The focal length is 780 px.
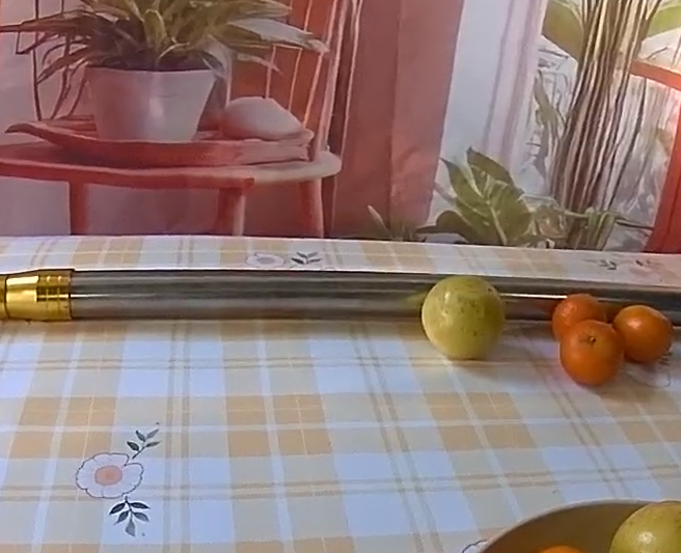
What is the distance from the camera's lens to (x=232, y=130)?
850 mm

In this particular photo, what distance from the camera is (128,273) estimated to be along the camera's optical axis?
449mm

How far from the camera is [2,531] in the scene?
29.1cm

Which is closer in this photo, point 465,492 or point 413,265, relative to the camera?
point 465,492

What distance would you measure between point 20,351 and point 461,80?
596 millimetres

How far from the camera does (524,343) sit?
470 millimetres

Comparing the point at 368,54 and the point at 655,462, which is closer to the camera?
the point at 655,462

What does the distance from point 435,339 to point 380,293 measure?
48 mm

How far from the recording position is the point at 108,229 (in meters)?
0.888

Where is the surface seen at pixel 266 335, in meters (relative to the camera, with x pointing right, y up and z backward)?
(-0.043, -0.034, -0.450)

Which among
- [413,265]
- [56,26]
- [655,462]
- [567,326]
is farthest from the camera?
[56,26]

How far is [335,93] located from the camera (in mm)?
847

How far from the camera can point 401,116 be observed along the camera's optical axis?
86.8cm

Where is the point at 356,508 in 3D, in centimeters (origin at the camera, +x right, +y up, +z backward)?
(0.7, -10.1, -32.7)

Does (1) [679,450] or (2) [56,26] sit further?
(2) [56,26]

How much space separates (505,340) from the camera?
0.471 meters

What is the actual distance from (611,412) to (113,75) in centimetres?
63.5

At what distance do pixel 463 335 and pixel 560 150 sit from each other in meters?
0.526

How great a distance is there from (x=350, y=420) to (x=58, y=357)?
0.547 feet

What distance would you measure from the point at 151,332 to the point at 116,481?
0.128 m

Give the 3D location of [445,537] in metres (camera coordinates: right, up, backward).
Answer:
(0.045, -0.111, -0.315)

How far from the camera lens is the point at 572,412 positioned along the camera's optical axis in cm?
40.9

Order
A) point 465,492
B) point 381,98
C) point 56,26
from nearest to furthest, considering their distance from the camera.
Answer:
1. point 465,492
2. point 56,26
3. point 381,98
